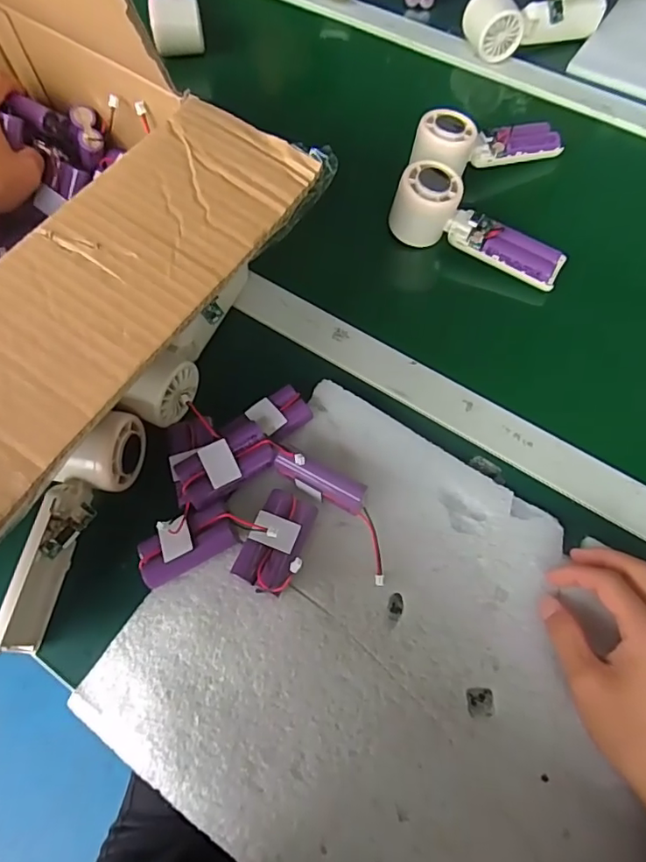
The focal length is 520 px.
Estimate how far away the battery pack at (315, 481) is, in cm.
36.4
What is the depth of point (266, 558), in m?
0.343
